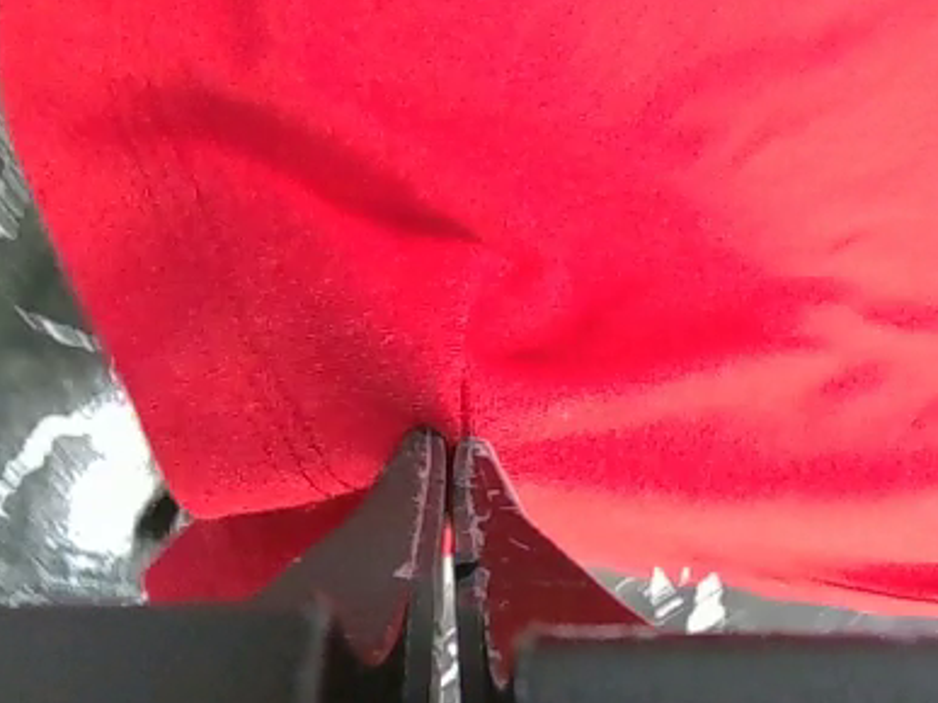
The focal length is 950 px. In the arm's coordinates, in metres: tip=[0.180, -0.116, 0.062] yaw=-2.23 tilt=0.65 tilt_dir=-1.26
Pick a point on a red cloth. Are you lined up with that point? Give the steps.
Red cloth: pixel (728, 134)
Spot straight below the gripper: (382, 389)
Error right in the image ~ 0.087 m
Error up in the image ~ 0.042 m
Image right, in the arm's axes = (cos(yaw), sin(yaw)) = (cos(-2.23), sin(-2.23)) = (-0.612, -0.790)
Image up, in the arm's axes = (-sin(yaw), cos(yaw)) = (0.790, -0.612)
Move = error right * image right + error up * image up = 0.087 * (-0.612, -0.790) + 0.042 * (0.790, -0.612) = (-0.020, -0.094) m
Target = tip + move = (0.180, -0.116) + (-0.020, -0.094) = (0.160, -0.210) m
Length of the move = sqrt((-0.020)**2 + (-0.094)**2) = 0.096 m
Lined up (within 0.02 m)? 0.096 >= 0.02, so no
